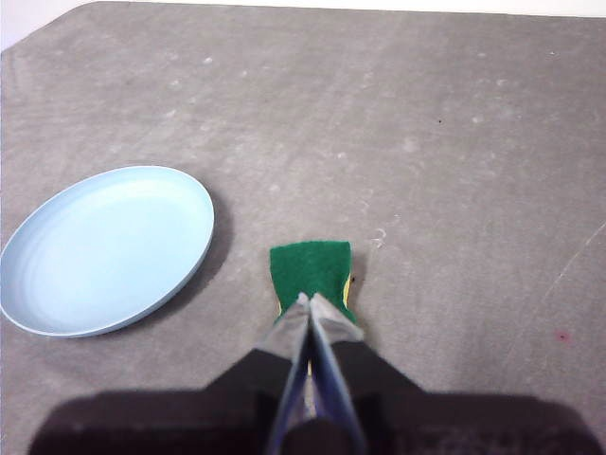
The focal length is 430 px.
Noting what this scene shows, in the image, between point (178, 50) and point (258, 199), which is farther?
point (178, 50)

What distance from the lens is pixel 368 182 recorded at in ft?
1.440

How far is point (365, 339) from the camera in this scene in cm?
32.6

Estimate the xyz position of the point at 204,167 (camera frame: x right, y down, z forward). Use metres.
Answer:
(-0.121, -0.067, 0.488)

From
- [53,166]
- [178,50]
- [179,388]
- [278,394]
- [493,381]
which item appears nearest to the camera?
[278,394]

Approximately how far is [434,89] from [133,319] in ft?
1.408

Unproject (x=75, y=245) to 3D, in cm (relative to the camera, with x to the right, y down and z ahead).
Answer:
(-23.1, 1.8, 42.1)

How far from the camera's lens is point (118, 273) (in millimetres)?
391

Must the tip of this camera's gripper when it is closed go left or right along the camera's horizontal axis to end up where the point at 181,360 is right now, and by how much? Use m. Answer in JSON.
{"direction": "left", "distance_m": 0.100}

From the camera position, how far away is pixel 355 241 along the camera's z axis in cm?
39.0

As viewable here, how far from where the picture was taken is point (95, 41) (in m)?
0.761

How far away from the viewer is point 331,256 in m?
0.339

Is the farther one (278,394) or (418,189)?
(418,189)

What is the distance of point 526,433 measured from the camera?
53 mm

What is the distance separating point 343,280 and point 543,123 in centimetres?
30.4

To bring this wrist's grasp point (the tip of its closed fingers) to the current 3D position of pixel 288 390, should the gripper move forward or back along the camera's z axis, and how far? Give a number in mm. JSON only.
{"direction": "back", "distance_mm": 48}

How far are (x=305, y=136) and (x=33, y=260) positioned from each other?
12.09 inches

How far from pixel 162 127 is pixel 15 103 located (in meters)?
0.273

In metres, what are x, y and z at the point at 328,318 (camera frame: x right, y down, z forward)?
(0.005, 0.024, 0.114)

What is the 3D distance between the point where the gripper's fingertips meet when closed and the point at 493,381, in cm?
21.9

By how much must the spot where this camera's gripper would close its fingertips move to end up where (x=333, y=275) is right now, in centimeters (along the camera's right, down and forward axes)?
(1.8, 1.2, 19.7)

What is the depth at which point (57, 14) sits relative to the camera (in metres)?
0.876

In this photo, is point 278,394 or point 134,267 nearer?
point 278,394

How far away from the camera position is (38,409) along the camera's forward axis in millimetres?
320

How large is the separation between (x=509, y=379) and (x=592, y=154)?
0.263 meters

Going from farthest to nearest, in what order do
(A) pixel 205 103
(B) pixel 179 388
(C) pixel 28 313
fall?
(A) pixel 205 103 → (C) pixel 28 313 → (B) pixel 179 388

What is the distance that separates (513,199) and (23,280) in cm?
45.5
